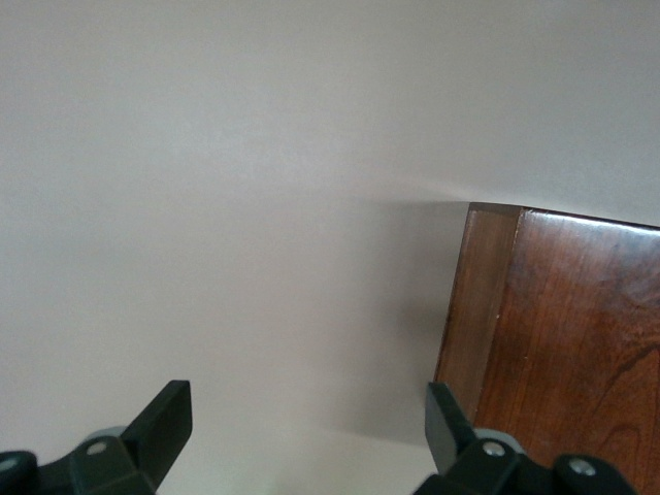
Q1. What's the camera depth reading for the point at (587, 345)? Round it.
A1. about 40 cm

Q2. What's the camera depth reading for the point at (33, 161)? Round it.
A2. about 65 cm

Q3. What's the camera depth reading for the point at (319, 146)? Round it.
A3. about 61 cm

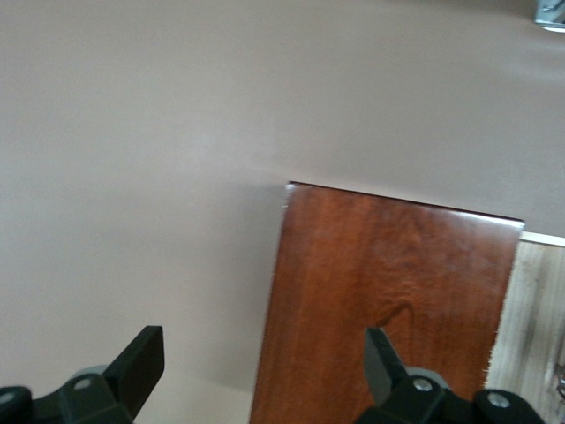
Q4. What's the camera depth reading for the point at (433, 342)? Round it.
A4. about 38 cm

Q5. What's the camera depth reading for the point at (38, 56)? Round it.
A5. about 69 cm

Q6. What's the camera depth reading for the point at (71, 311)? Round it.
A6. about 72 cm

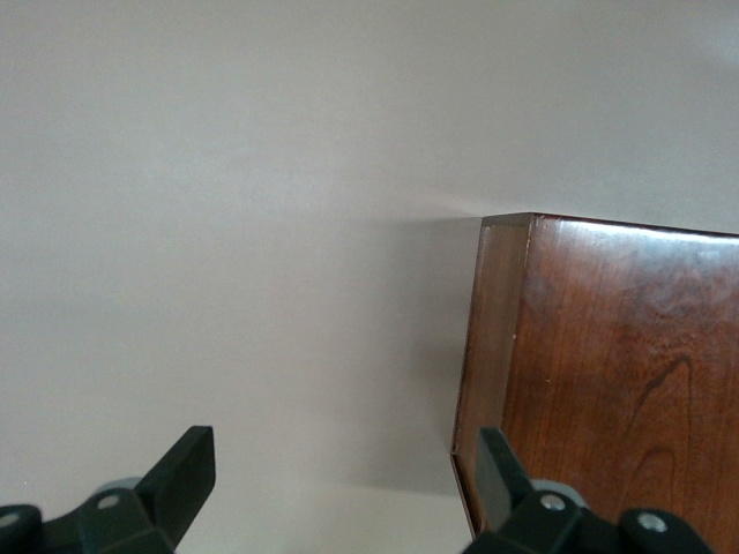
Q7. What's the camera depth reading for the point at (664, 360)? Round it.
A7. about 41 cm

Q8. What's the camera depth reading for the point at (361, 466)? Round it.
A8. about 65 cm

Q9. What's the camera depth reading for the point at (628, 154)? Round it.
A9. about 59 cm

